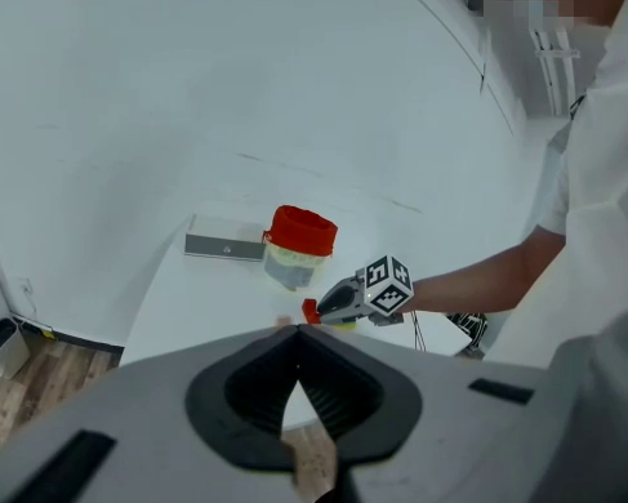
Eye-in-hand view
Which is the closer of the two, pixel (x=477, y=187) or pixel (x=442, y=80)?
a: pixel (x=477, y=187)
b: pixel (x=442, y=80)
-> b: pixel (x=442, y=80)
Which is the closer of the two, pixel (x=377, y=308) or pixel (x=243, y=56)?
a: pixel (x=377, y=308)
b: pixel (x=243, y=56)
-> a: pixel (x=377, y=308)
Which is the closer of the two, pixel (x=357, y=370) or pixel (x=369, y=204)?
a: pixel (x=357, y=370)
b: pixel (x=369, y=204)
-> a: pixel (x=357, y=370)
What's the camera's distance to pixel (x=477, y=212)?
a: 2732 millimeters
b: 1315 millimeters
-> b: 1315 millimeters
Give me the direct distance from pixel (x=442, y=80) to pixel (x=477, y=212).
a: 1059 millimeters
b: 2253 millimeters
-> a: 1059 millimeters
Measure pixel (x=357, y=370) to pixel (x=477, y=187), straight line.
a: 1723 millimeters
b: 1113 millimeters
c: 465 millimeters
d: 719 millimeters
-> a: 1723 millimeters
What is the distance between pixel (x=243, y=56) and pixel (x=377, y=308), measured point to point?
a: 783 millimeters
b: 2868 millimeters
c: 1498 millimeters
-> a: 783 millimeters
